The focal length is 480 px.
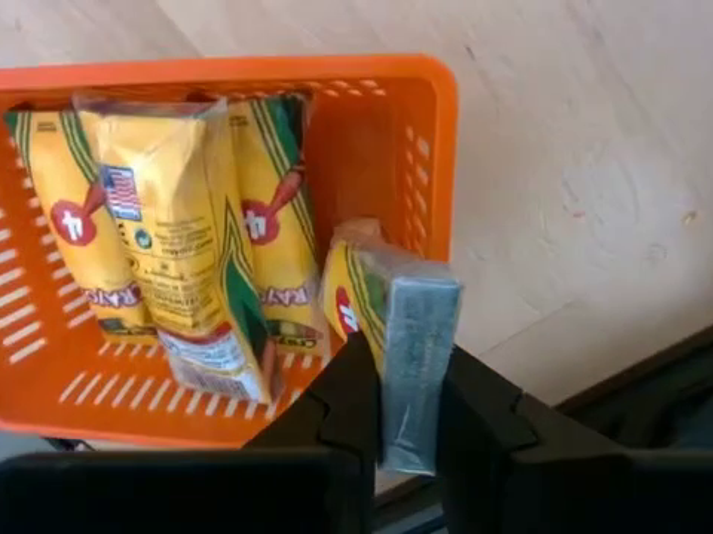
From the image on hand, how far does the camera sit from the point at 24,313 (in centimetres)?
17.2

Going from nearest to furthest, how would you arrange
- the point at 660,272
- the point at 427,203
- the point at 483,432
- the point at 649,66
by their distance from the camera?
the point at 483,432
the point at 427,203
the point at 649,66
the point at 660,272

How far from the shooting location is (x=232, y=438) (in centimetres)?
16.4

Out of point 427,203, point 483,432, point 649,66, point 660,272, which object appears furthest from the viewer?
point 660,272

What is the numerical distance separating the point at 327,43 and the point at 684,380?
0.171 meters

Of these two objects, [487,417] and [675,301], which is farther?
[675,301]

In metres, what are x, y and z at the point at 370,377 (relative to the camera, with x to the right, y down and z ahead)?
(0.002, 0.018, 0.080)

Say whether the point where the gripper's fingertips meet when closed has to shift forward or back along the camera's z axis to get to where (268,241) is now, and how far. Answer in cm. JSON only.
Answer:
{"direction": "forward", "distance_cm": 3.7}

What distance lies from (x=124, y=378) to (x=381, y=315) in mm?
136

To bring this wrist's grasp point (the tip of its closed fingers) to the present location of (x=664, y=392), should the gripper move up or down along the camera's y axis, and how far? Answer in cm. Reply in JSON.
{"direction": "down", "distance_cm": 2.7}

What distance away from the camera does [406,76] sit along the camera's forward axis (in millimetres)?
103

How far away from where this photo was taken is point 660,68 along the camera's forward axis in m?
0.145

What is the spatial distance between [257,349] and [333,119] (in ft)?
0.269

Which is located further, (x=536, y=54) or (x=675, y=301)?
(x=675, y=301)

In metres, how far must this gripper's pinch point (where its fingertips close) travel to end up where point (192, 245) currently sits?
0.064

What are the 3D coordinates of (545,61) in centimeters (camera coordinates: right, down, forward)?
(5.8, -6.3, 14.9)

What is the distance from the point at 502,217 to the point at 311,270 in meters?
0.071

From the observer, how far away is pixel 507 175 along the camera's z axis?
164 mm

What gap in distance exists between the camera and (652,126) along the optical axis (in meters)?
0.152

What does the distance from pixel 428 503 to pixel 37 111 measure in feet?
0.676

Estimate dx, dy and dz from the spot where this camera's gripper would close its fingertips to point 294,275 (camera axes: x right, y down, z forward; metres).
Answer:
(-0.028, -0.017, 0.040)

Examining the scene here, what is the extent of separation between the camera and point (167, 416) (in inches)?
6.68

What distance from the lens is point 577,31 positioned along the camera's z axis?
0.144m

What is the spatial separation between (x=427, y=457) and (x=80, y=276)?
133 mm

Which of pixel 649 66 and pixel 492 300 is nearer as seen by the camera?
pixel 649 66

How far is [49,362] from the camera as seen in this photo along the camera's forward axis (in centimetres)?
17.8

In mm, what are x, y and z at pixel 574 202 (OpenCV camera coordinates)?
(74, -22, 165)
